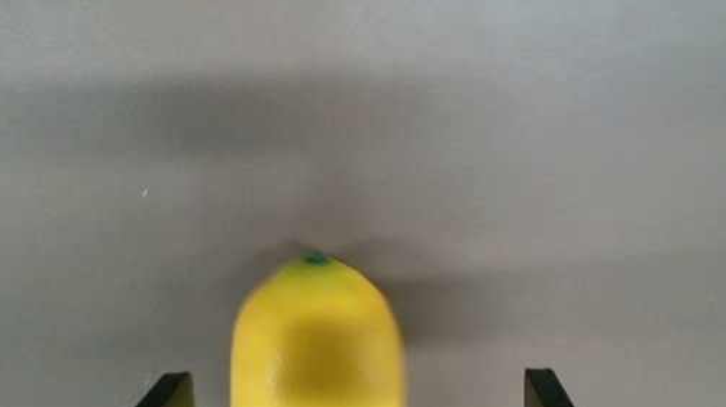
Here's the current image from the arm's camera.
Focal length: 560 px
The forward offset of the lemon from the gripper's fingertips along the gripper's pointing direction is 20 mm.
In the wrist camera image, the vertical offset of the lemon from the gripper's pointing line is 3 mm up.
Compared with the fingertips, the lemon sits off to the side by 15 mm to the left.
